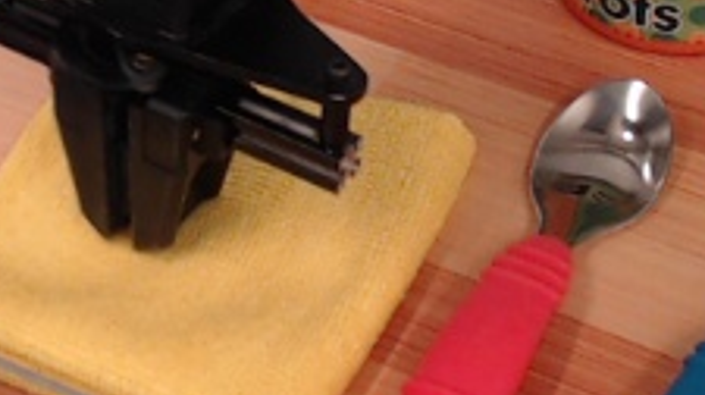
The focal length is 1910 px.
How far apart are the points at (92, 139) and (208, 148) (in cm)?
2.9
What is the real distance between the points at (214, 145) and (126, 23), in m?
0.04
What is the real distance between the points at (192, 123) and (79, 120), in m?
0.03
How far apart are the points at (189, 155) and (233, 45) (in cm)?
2.9
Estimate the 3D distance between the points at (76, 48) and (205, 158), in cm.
3.7
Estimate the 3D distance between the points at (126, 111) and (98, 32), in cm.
2.7
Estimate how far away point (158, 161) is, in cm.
42.3
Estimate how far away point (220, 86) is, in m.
0.41
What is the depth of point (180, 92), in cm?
41.4
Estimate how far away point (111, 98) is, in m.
0.43
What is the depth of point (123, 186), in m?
0.45
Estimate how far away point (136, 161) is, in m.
0.46
